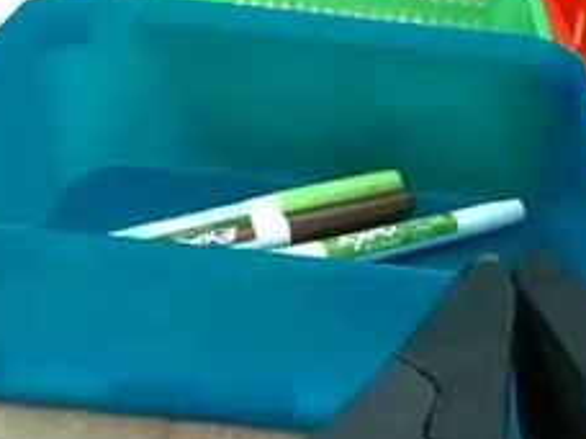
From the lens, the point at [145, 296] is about 20 cm away.
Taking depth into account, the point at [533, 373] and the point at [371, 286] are 10 cm apart.
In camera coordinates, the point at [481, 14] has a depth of 37 cm.
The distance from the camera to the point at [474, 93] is 28 cm.
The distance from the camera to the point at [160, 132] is 31 cm.
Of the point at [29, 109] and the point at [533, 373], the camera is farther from the point at [29, 109].
